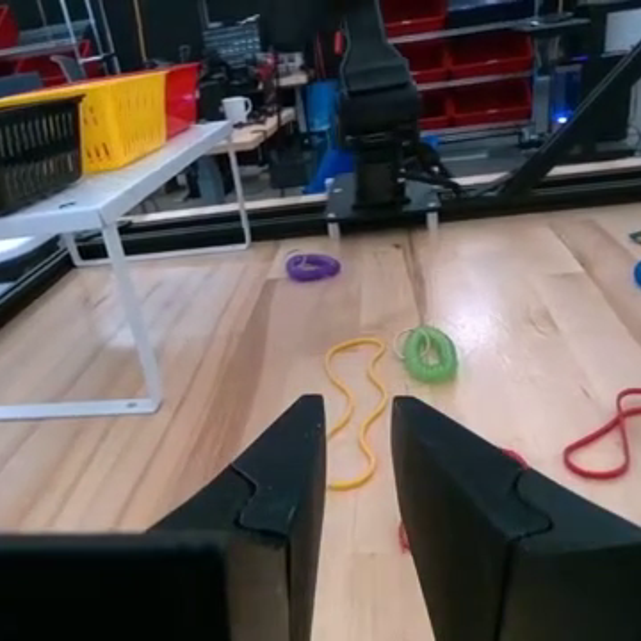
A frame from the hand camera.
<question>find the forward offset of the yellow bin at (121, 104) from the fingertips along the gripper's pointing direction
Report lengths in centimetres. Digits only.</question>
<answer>33.5</answer>
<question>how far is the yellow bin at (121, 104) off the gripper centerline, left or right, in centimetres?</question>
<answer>left 14.2</answer>
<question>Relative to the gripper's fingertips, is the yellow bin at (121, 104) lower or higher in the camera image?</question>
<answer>higher</answer>
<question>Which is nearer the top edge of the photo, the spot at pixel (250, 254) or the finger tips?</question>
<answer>the spot at pixel (250, 254)</answer>
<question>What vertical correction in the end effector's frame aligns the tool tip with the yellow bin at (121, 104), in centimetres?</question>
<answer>up 6.4</answer>
